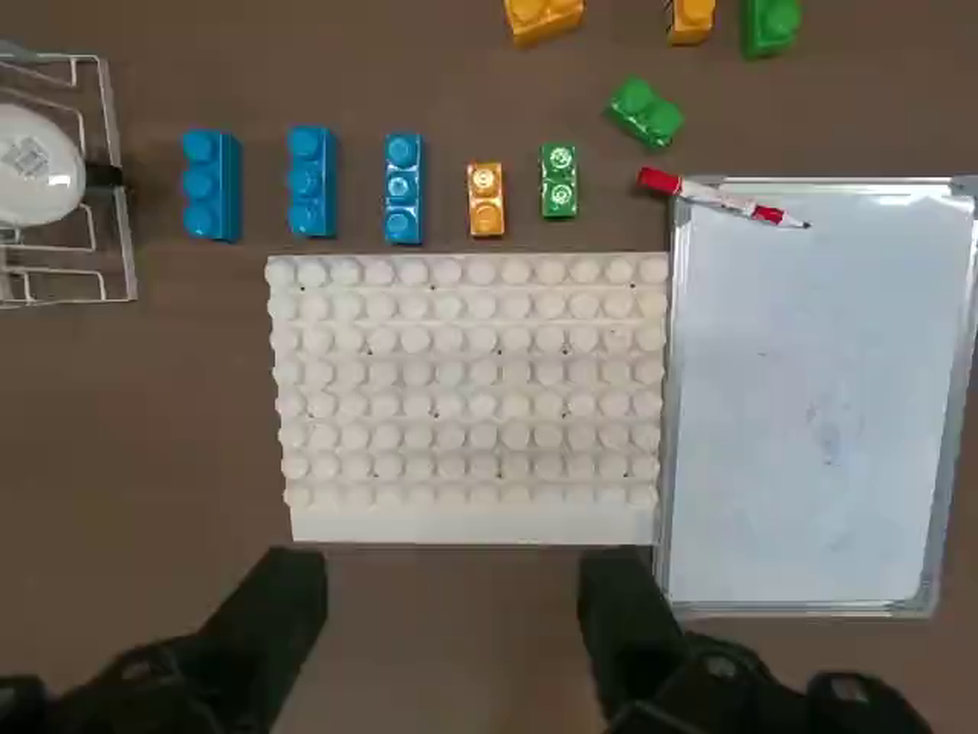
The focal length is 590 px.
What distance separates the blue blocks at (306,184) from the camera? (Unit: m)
It's about 0.516 meters away.
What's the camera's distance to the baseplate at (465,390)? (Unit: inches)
It's about 22.4 inches away.
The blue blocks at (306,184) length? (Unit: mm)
Best guess, 92 millimeters.
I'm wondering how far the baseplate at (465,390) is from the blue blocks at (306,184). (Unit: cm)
It comes to 23.4 centimeters.
